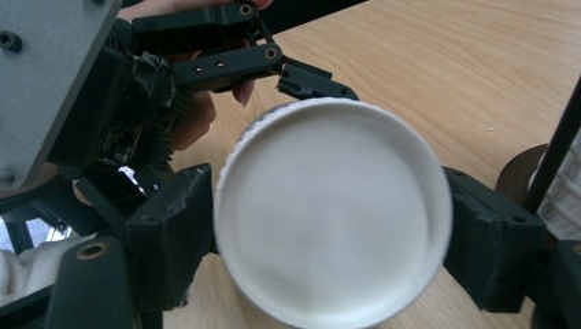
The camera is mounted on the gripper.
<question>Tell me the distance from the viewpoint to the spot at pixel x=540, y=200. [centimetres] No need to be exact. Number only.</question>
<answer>14</answer>
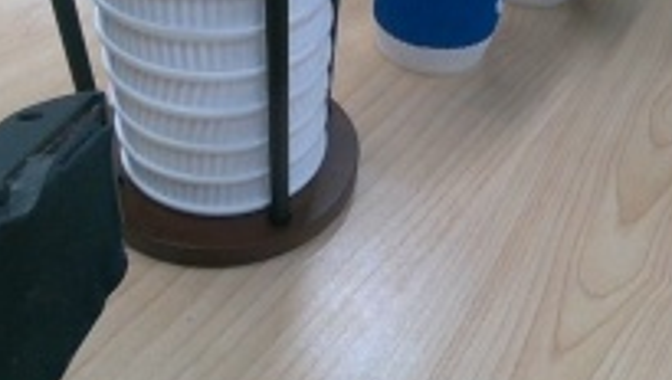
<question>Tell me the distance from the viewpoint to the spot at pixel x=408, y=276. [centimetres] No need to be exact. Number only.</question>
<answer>26</answer>
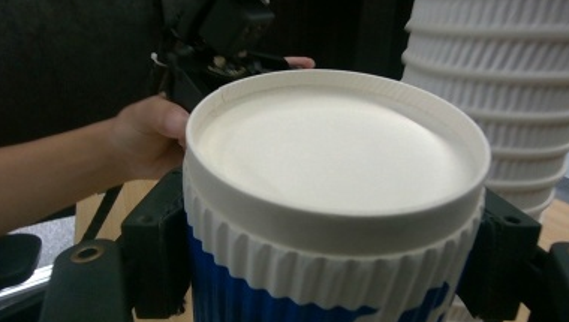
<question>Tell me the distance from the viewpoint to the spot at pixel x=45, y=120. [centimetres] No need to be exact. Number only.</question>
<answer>104</answer>
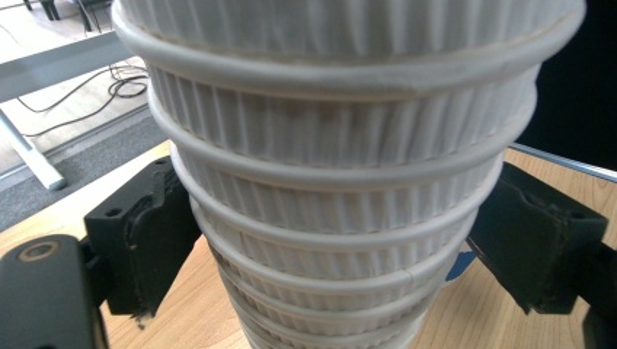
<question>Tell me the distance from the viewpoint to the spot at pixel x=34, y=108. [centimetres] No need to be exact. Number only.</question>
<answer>171</answer>
